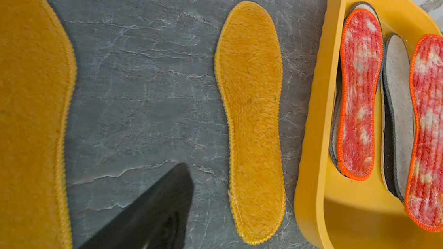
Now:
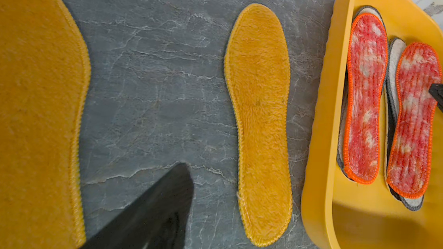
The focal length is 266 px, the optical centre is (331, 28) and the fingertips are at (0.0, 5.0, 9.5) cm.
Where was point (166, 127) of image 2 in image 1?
[155, 126]
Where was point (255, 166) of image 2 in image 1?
[246, 164]
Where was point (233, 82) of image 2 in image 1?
[223, 80]
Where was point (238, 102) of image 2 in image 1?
[229, 100]
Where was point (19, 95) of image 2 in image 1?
[2, 95]
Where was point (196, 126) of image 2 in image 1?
[186, 125]
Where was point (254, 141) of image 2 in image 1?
[245, 139]
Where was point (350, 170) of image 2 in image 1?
[344, 167]
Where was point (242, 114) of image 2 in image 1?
[233, 112]
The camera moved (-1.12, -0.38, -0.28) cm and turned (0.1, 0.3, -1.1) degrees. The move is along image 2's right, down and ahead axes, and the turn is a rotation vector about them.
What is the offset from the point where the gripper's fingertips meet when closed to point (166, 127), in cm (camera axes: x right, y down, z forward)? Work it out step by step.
In image 1: (155, 126)
Lens distortion: small
Without the rotation = (155, 126) rotated by (-0.1, -0.3, 1.1) degrees = (151, 123)
Shift in x = 151 - 166 = -15 px
Pixels from centre = 151 - 331 = -180 px
Depth = (focal length · move right - pixels from centre · move ahead) / shift = (266 · (-1.12) - (-180) · (-0.28)) / (-15) = (-297.92 - 50.4) / (-15) = -348.32 / (-15) = 23.2 cm
Right of the camera ≈ -14.5 cm
Down from the camera ≈ 8.1 cm
Offset = (right, down, depth) - fingertips = (-14.5, 8.1, 23.2) - (0.0, 5.0, 9.5) = (-14.5, 3.1, 13.7) cm
If I closed now, would that point be between the fingertips? no
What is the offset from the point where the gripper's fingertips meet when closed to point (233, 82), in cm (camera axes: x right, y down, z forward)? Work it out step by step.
In image 1: (223, 80)
Lens distortion: small, but non-square pixels can throw off triangulation
Depth ≈ 27.7 cm
Right of the camera ≈ -10.3 cm
Down from the camera ≈ 5.2 cm
Offset = (right, down, depth) - fingertips = (-10.3, 5.2, 27.7) - (0.0, 5.0, 9.5) = (-10.3, 0.2, 18.2) cm
If I closed now, would that point be between the fingertips? no
